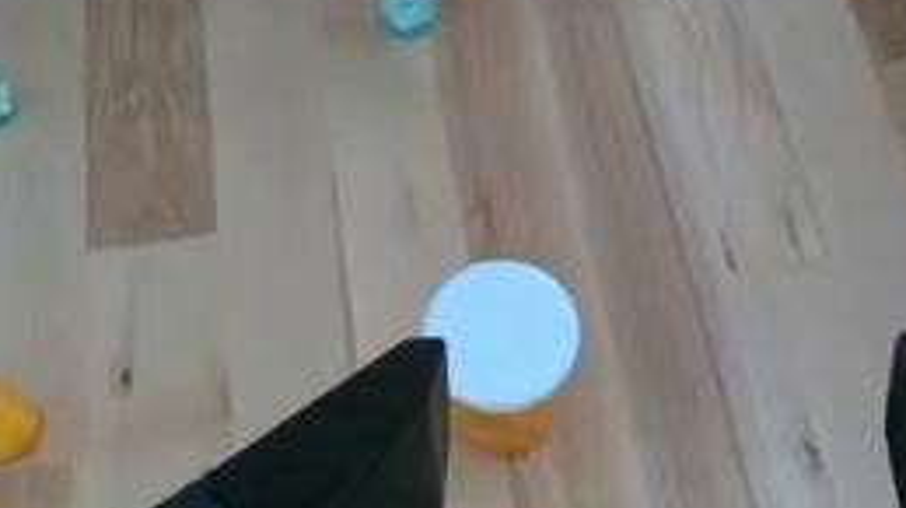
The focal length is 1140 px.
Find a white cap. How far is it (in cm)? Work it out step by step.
Position in the image: (501, 310)
Edges: (477, 263), (535, 405)
Apparent span = √((535 − 477)² + (405 − 263)²) = 153 px
True span ≈ 4.6 cm
Distance = focal length × true span ÷ apparent span = 1140 × 4.6 ÷ 153 = 34.3 cm
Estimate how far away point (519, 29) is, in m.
0.459
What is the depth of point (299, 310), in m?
0.398
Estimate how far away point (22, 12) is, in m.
0.449
